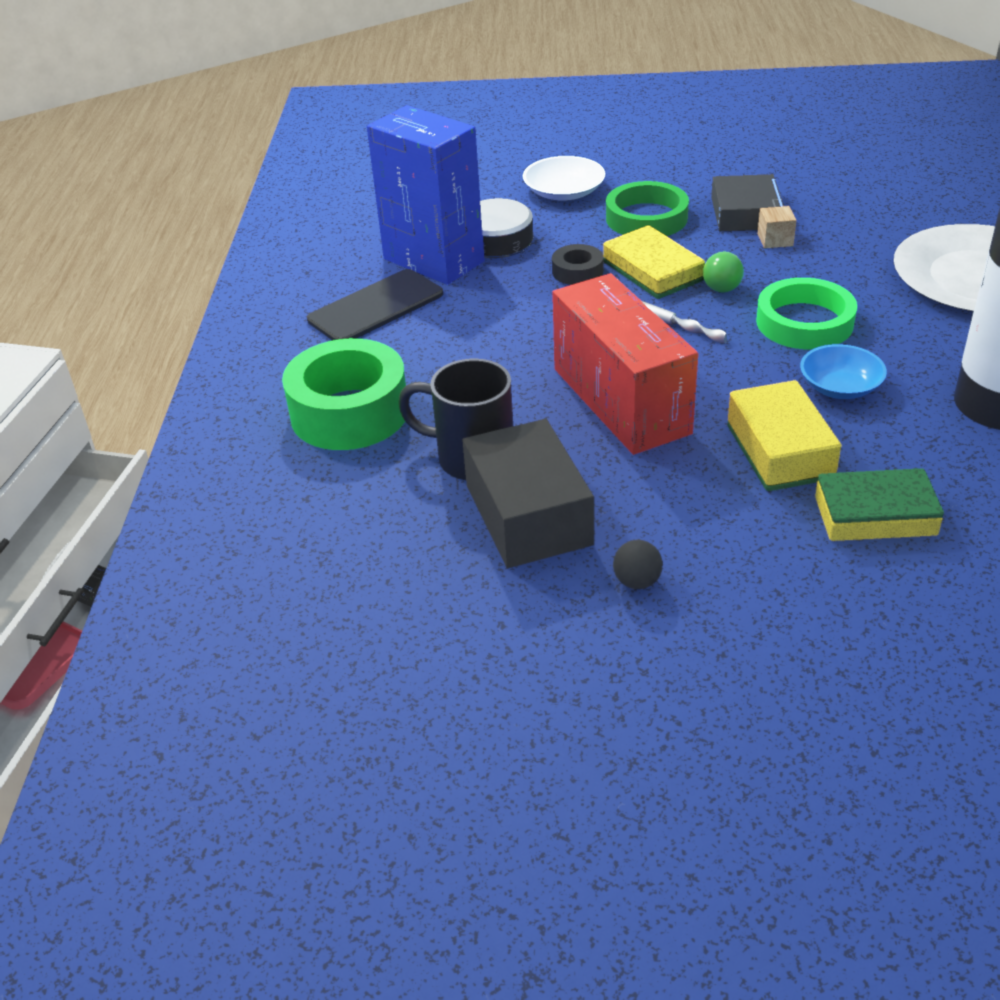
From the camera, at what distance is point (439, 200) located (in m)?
1.277

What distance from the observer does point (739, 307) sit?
4.204 ft

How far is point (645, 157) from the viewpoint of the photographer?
1.558m

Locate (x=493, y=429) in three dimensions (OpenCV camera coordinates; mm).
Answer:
(-6, -62, 1057)

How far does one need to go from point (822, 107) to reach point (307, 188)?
2.316 ft

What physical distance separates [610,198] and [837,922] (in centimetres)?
92.1

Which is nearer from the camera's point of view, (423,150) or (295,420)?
(295,420)

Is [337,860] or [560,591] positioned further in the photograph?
[560,591]

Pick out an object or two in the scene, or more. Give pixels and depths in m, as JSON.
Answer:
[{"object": "ball", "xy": [723, 272], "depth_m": 1.275}, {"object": "box", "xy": [427, 193], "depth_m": 1.284}]

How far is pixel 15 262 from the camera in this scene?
309.4 centimetres

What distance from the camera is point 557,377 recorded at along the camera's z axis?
1203 millimetres

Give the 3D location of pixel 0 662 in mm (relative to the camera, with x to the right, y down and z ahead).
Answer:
(-717, 233, 1734)

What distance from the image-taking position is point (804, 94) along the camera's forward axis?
167.9cm

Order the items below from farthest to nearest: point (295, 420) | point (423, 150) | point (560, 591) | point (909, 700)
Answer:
point (423, 150), point (295, 420), point (560, 591), point (909, 700)

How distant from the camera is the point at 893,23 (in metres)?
4.012

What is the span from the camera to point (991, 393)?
108.8 centimetres

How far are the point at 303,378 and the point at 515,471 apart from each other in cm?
25.7

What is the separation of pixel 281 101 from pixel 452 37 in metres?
0.703
